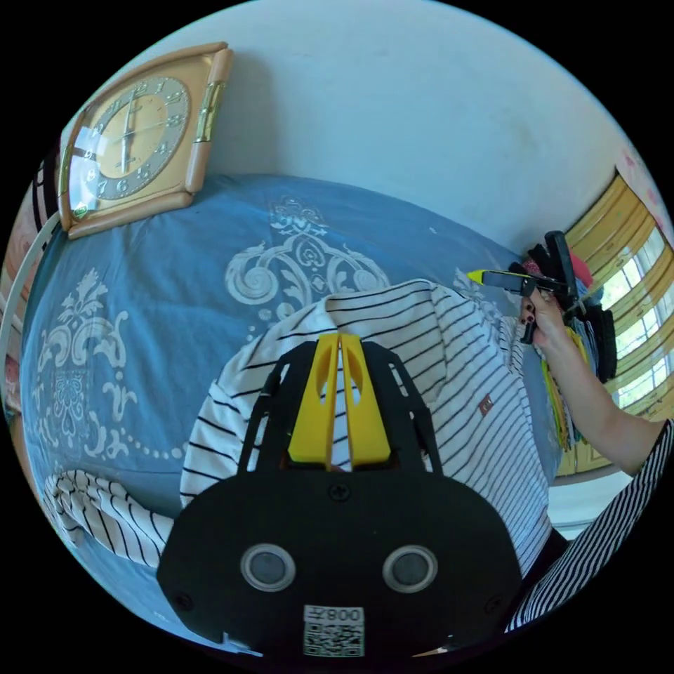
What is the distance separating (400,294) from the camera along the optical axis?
415 millimetres

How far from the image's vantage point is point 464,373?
0.379m

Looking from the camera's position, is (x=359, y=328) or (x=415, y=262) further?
(x=415, y=262)

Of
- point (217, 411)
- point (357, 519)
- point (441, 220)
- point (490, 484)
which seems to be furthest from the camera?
point (441, 220)

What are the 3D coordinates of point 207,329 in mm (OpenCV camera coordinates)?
(-197, -23, 254)

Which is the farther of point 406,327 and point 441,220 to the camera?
point 441,220

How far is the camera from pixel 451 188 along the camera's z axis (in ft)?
2.130

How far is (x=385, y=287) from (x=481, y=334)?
11.96 inches

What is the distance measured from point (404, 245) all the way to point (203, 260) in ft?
1.680

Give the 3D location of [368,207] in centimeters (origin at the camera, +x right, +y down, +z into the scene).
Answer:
(9.4, -44.9, 55.1)

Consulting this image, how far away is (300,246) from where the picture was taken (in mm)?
378

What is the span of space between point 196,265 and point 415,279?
0.480m

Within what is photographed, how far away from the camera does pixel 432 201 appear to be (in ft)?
2.344

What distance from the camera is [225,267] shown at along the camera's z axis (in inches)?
11.87

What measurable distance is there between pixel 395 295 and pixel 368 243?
0.545ft

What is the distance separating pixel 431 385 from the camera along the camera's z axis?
33.6cm

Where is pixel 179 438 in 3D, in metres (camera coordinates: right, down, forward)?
(-0.208, 0.120, 0.187)

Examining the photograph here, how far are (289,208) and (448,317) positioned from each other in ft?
1.570

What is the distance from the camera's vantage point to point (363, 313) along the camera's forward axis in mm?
360

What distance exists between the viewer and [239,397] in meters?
0.224

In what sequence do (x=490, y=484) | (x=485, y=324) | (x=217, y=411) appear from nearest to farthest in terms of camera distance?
(x=217, y=411) → (x=490, y=484) → (x=485, y=324)

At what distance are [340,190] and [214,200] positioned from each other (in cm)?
39.8

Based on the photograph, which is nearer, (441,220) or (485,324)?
(485,324)
